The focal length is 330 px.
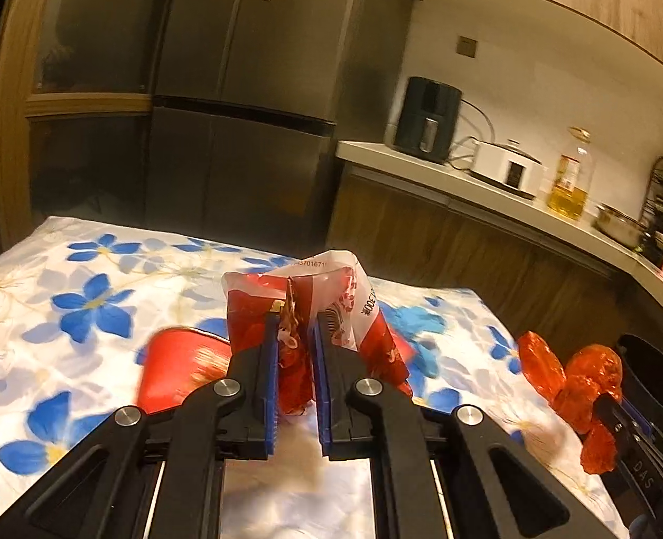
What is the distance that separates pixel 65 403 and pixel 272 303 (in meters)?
0.191

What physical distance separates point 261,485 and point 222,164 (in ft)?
2.988

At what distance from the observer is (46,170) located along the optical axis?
0.719 m

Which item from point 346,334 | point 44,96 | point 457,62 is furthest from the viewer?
point 457,62

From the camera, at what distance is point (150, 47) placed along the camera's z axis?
89.5cm

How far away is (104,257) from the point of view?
33.9 centimetres

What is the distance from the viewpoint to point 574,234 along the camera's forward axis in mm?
711

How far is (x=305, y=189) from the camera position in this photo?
33.30 inches

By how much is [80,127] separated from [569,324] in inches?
67.11

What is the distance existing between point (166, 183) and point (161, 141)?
0.501 ft

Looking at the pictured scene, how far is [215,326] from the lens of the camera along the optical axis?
0.996ft

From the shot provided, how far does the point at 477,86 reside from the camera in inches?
44.22

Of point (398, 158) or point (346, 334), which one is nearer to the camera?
point (346, 334)

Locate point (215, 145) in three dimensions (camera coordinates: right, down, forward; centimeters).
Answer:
(-34.9, -37.5, 89.6)

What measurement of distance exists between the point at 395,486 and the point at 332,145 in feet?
2.902

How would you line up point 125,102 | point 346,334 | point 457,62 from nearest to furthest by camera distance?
point 346,334 < point 125,102 < point 457,62

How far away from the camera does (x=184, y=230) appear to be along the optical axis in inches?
41.74

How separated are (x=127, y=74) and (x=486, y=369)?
4.544ft

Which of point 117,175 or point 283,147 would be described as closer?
point 283,147

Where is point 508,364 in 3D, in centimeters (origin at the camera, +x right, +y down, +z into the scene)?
(24.6, 13.4, 39.1)

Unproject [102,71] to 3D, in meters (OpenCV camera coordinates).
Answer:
(-0.792, -0.690, 0.776)

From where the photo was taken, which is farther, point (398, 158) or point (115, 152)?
point (115, 152)

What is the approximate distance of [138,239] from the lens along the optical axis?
41.2 cm
